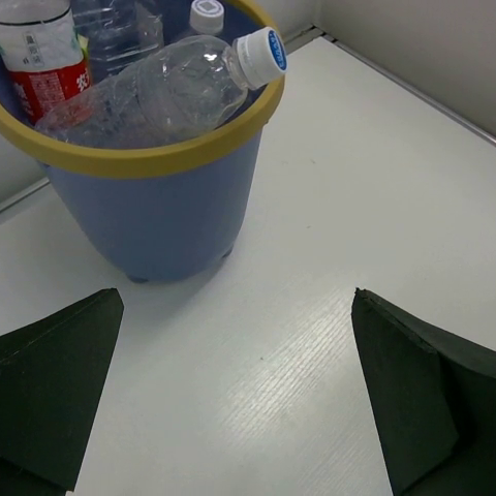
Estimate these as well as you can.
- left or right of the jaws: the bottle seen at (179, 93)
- The bottle seen at (179, 93)? left.
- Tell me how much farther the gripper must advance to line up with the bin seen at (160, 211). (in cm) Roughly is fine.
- The bin seen at (160, 211) is 17 centimeters ahead.
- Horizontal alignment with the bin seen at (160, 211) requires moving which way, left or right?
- I'm going with left.
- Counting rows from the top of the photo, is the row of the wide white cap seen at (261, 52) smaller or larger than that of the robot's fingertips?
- The row number is smaller for the wide white cap seen at (261, 52).
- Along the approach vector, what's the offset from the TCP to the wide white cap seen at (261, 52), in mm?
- 167 millimeters.
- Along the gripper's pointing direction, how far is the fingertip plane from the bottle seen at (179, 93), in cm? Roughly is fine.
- Approximately 17 centimeters.
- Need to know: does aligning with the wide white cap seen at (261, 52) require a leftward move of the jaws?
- No.
